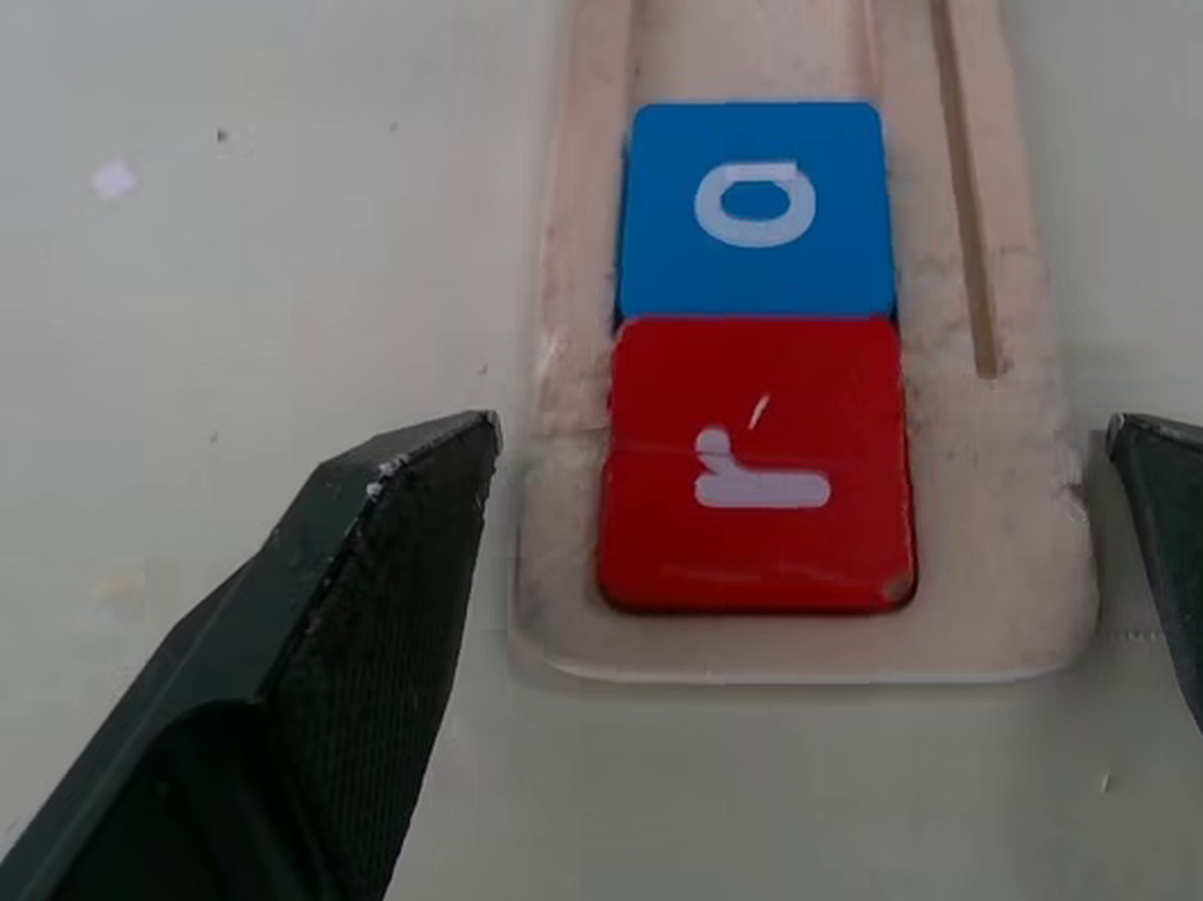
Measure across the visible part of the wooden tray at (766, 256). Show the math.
True span ≈ 6.2 cm
Edges: (542, 256), (1041, 256)
Span in the image = 1041 - 542 = 499 px
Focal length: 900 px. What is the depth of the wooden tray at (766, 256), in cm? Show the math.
Distance = focal length · true span / span in the image = 900 · 6.2 / 499 = 11.2 cm
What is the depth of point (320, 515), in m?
0.070
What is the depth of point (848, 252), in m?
0.105
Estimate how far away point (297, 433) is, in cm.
10.7
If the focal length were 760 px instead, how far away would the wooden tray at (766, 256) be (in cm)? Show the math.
Distance = focal length · true span / span in the image = 760 · 6.2 / 499 = 9.4 cm
